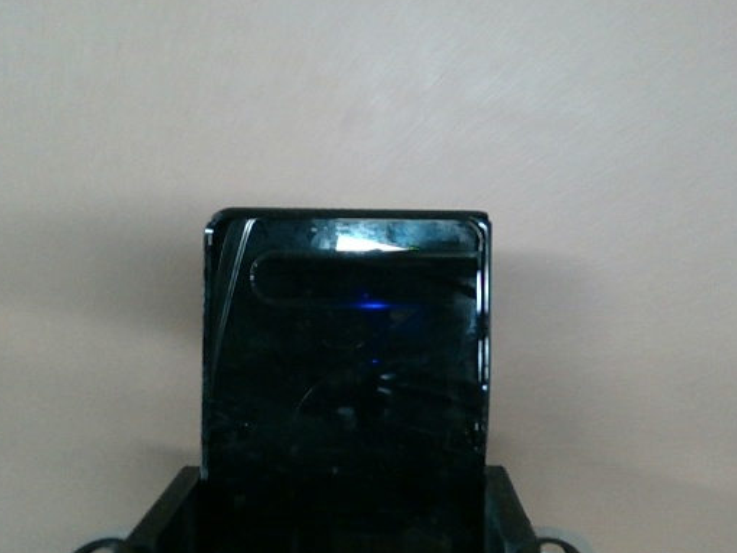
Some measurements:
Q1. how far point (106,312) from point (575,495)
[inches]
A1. 6.7

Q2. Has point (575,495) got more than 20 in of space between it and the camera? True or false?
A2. false

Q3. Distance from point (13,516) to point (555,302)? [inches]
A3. 7.8

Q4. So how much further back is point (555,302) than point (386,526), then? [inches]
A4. 2.0

